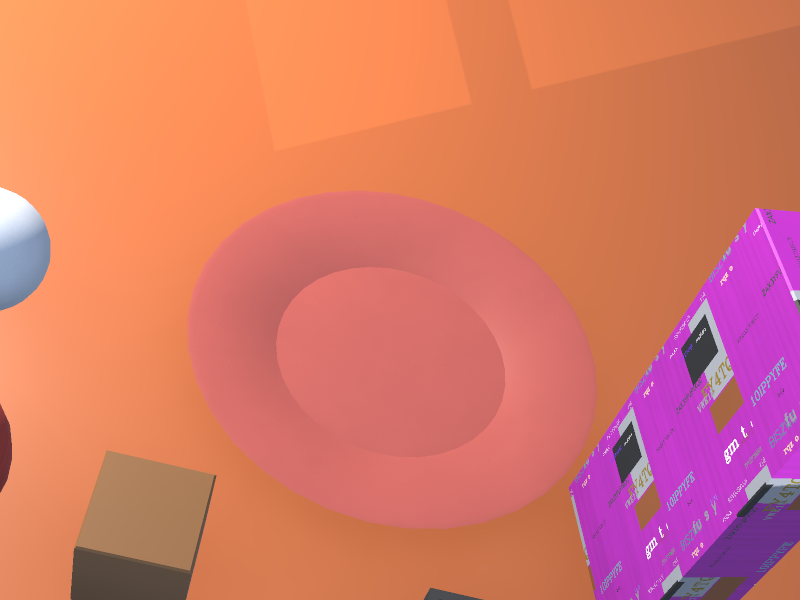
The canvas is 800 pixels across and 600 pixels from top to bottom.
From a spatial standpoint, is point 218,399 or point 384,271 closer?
point 218,399

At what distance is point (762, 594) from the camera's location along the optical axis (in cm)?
55.2

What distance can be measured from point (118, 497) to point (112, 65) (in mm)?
307

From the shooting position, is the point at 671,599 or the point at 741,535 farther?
the point at 671,599

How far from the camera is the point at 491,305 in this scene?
617 millimetres

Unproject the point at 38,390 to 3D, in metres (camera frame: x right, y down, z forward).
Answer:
(-0.160, 0.040, 0.529)

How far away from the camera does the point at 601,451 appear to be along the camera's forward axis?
0.531 meters

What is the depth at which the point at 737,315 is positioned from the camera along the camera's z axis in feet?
1.404

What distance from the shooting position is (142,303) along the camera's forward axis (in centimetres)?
57.3

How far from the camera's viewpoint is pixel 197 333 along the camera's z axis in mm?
550

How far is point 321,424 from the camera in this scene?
1.800 feet

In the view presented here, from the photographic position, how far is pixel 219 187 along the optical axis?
634 mm

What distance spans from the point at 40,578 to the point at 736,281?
0.960ft

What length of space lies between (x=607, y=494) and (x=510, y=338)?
0.112m

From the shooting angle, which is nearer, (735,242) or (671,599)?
(735,242)

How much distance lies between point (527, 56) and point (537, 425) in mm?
300

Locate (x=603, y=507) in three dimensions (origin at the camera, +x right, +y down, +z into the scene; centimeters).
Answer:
(9.0, 9.1, 52.6)

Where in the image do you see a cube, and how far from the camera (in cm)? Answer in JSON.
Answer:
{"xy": [140, 531], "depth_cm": 44.9}
